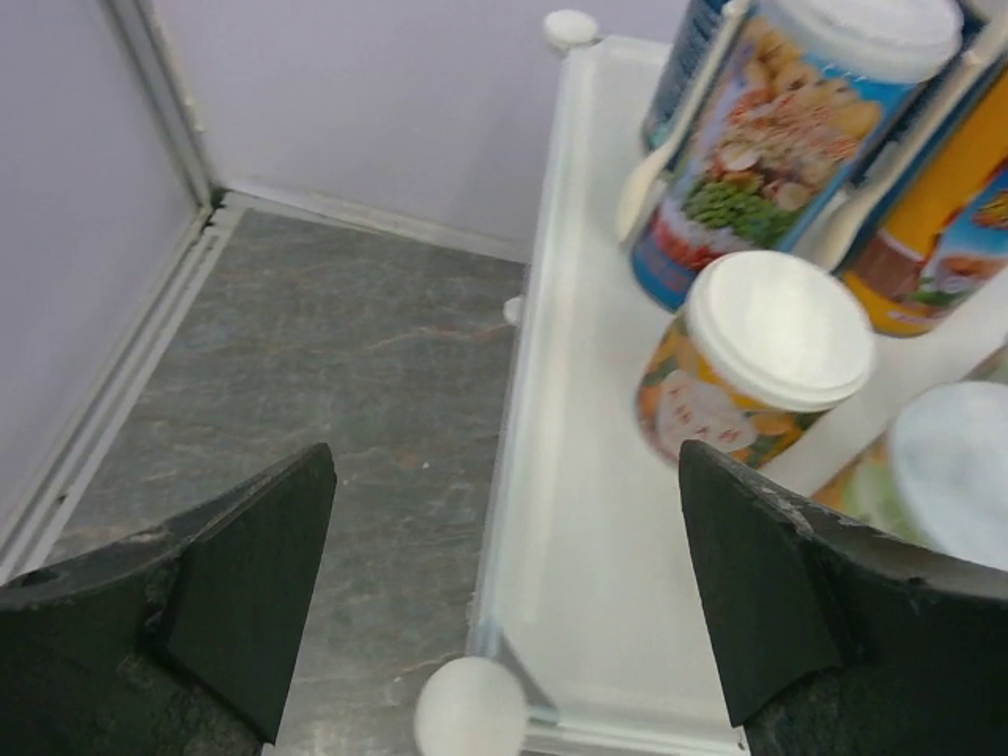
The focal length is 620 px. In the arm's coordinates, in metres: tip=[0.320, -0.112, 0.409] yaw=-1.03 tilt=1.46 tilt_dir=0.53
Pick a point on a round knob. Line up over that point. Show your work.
Round knob: pixel (470, 707)
Where the gripper would land: (476, 561)
Gap right in the image ≈ -0.001 m
Gap up in the image ≈ -0.048 m
Image right, in the arm's axes = (cos(yaw), sin(yaw)) = (cos(-1.03), sin(-1.03)) = (0.515, -0.857)
Image up, in the arm's axes = (-sin(yaw), cos(yaw)) = (0.857, 0.515)
Move = gap right * image right + gap up * image up = -0.001 * (0.515, -0.857) + (-0.048) * (0.857, 0.515) = (-0.042, -0.024) m
Target = tip + move = (0.320, -0.112) + (-0.042, -0.024) = (0.278, -0.136) m
Length of the move = sqrt((-0.042)^2 + (-0.024)^2) = 0.048 m
Lined up to begin with (within 0.02 m)? 0.048 >= 0.02, so no
